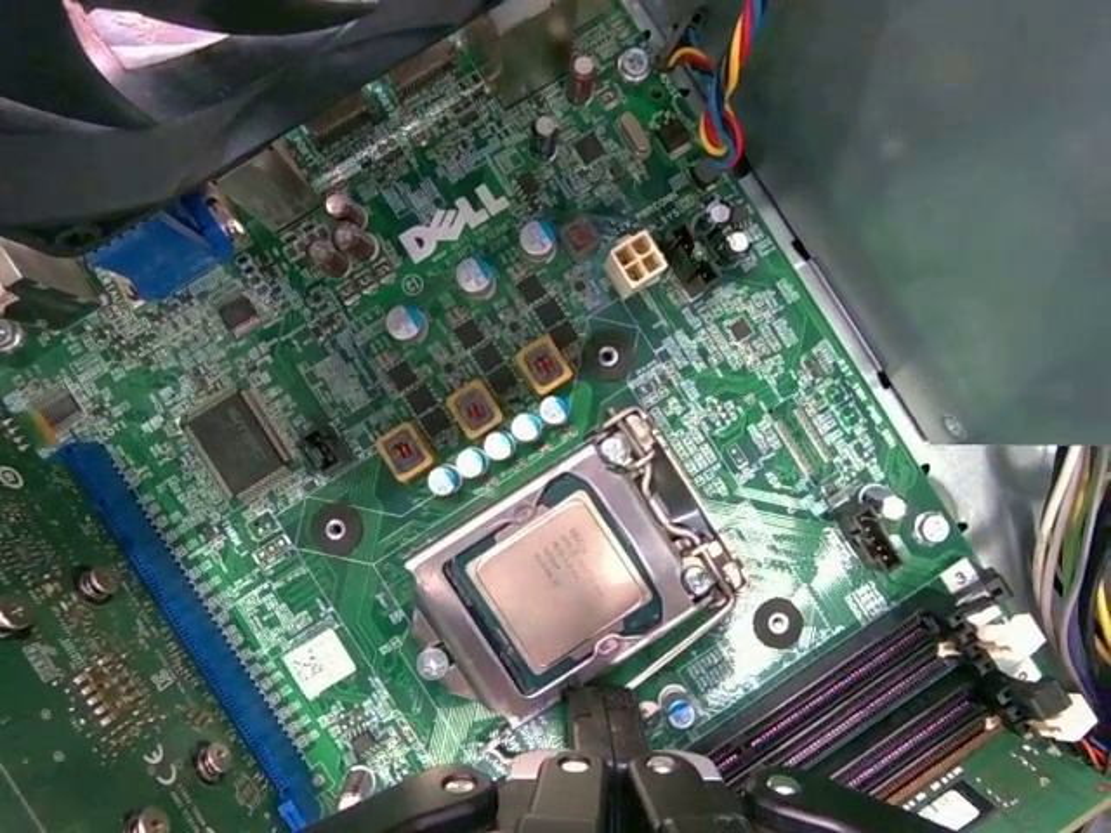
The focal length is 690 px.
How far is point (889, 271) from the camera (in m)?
0.150
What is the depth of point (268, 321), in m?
0.161
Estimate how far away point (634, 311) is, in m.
0.165
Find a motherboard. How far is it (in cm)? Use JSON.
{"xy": [507, 426], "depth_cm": 15.9}
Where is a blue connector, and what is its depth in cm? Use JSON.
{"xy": [176, 247], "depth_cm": 14.5}
